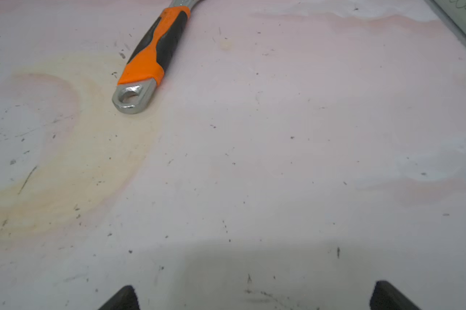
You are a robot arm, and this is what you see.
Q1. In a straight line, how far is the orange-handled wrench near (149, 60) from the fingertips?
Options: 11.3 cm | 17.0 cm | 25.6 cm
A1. 17.0 cm

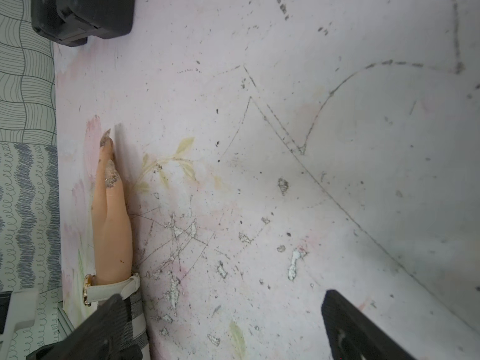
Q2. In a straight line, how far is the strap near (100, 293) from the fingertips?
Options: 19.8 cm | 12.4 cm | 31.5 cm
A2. 19.8 cm

